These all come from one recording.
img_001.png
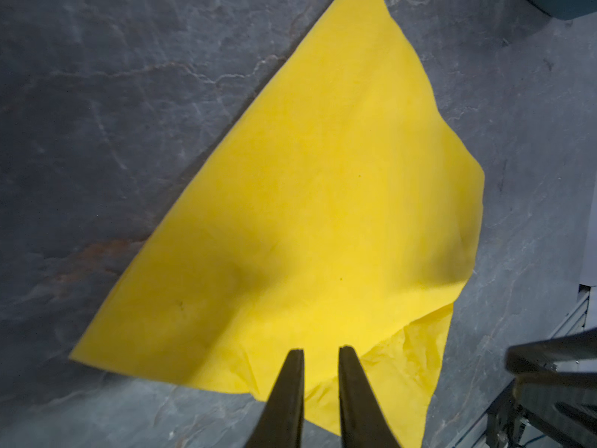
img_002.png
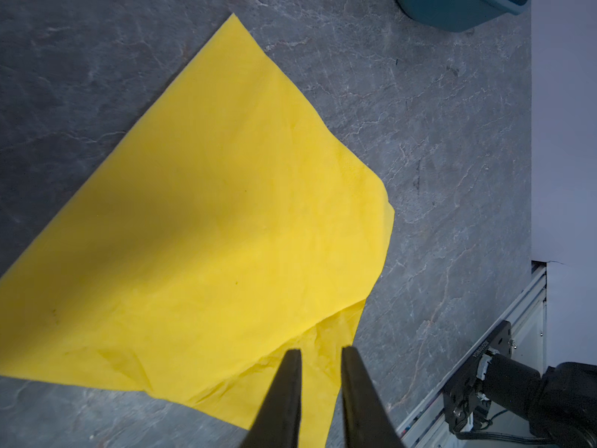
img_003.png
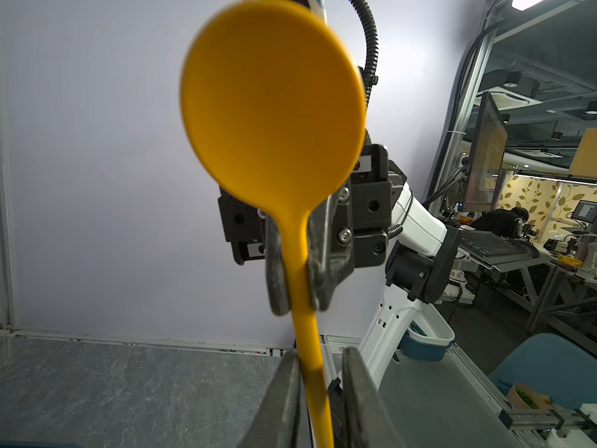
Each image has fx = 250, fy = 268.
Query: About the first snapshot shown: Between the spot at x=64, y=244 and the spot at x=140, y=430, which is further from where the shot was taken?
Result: The spot at x=140, y=430.
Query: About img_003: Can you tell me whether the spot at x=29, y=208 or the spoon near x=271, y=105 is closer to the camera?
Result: The spoon near x=271, y=105.
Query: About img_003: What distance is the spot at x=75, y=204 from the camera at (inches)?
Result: 24.0 in.
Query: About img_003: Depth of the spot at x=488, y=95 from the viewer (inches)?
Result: 19.2 in.
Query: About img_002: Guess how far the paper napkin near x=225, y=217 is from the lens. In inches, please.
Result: 6.4 in.
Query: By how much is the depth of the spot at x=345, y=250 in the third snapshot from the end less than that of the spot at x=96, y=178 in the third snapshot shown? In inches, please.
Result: 18.1 in.
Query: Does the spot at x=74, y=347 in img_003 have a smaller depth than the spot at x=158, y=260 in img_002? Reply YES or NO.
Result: NO.
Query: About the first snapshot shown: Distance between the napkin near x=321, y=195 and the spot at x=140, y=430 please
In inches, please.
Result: 4.8 in.
